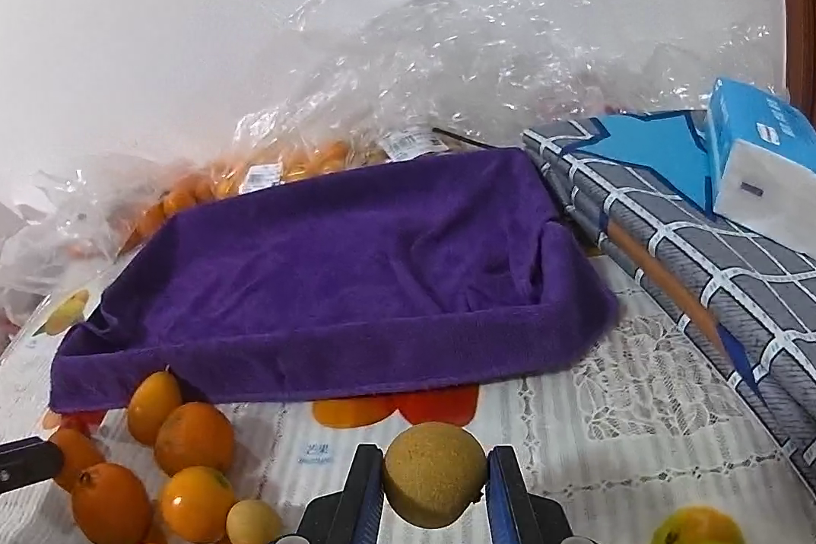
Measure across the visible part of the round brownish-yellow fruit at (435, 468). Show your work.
True size ≈ 2.7 cm
Edges: (435, 422), (435, 529)
Size in pixels = 529 − 422 = 107 px
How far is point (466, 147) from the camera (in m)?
0.38
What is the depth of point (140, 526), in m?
0.18
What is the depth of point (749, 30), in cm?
37.1
